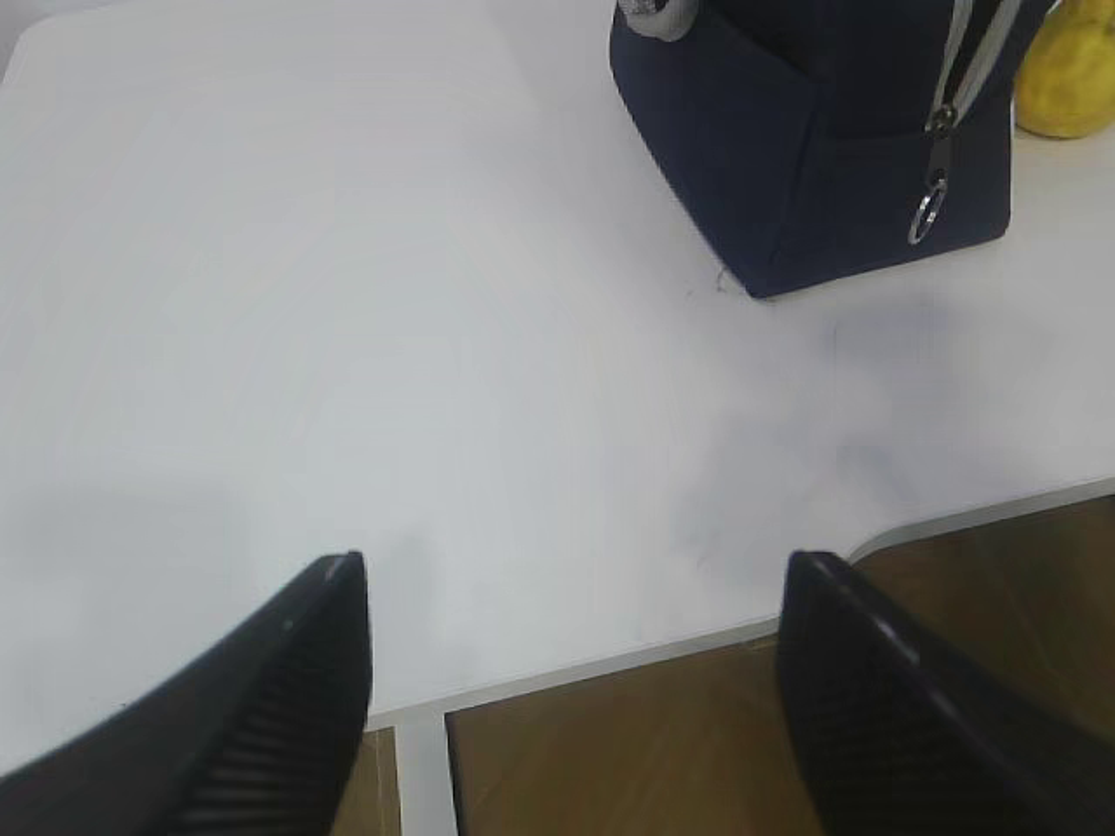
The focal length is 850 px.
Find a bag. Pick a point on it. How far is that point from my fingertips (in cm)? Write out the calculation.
Where the fingertips would meet: pixel (574, 615), depth ≈ 12.0 cm
Bag: pixel (821, 157), depth ≈ 35.3 cm
Forward = object depth − fingertip depth = 35.3 − 12.0 = 23.3 cm
Right of the fingertips ≈ 10.6 cm
Down from the fingertips ≈ -12.7 cm
Straight-line distance = √(forward² + right² + down²) = √(23.3² + 10.6² + (-12.7)²) = 28.6 cm
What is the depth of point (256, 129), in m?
0.565
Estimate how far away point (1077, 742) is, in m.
0.073
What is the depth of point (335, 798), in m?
0.106
